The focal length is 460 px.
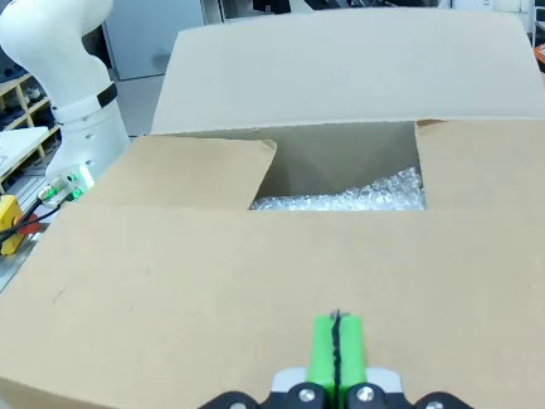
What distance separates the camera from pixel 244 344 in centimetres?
17.2

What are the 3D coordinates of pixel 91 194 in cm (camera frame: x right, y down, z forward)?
(-13.2, -0.8, 30.9)

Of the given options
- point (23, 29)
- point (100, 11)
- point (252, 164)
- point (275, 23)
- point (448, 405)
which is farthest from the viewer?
point (100, 11)

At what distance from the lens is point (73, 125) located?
0.684m

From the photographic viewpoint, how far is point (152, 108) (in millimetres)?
3284

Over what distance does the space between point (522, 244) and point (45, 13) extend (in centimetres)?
63.5

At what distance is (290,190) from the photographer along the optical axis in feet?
1.278

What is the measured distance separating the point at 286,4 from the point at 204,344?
3763 mm

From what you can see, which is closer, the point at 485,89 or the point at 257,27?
the point at 485,89

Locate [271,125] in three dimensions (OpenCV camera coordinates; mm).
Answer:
(-2, -64, 360)

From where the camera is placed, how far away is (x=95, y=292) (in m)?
0.209

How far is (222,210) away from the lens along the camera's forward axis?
9.68 inches

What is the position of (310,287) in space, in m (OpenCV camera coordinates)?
(0.016, 0.036, 0.192)

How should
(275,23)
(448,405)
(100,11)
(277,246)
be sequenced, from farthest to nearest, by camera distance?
1. (100,11)
2. (275,23)
3. (277,246)
4. (448,405)

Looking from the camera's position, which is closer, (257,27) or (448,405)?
(448,405)

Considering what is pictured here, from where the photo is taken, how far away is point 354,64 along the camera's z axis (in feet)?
1.213

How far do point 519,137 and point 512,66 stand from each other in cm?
9.2

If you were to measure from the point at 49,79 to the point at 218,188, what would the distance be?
0.484 metres

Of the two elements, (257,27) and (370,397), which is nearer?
(370,397)

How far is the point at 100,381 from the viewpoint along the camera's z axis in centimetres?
16.5

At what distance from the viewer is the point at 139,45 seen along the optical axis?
3.844m

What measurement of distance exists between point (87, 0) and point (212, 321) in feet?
2.106

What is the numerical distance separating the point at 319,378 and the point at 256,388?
42 millimetres
